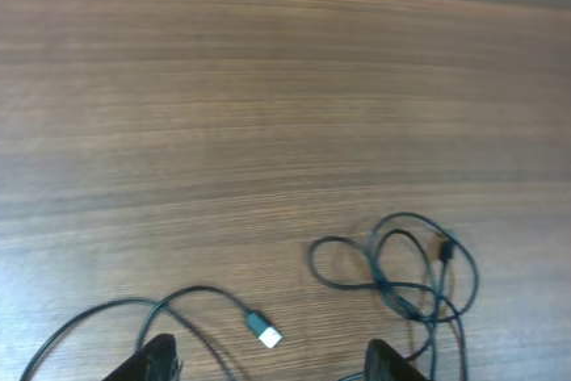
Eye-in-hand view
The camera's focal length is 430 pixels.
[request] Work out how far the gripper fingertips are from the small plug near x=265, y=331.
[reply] 24.2 cm
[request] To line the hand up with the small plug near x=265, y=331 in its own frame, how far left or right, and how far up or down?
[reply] left: 0.8 cm, then down: 15.9 cm
